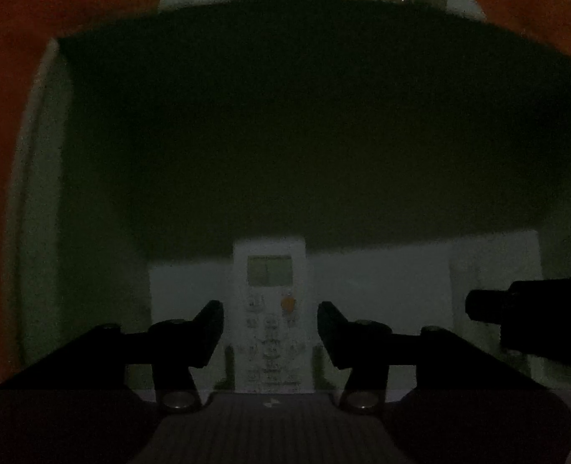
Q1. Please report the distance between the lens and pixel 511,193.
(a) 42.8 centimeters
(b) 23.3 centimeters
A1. b

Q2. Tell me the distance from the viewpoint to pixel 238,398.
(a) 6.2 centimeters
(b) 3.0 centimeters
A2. a

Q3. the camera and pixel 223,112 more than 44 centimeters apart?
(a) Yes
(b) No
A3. b

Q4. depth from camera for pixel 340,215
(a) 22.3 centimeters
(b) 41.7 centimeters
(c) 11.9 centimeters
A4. a

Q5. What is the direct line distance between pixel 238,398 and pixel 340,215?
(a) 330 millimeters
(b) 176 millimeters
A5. b

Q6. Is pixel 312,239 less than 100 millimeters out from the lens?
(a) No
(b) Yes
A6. a

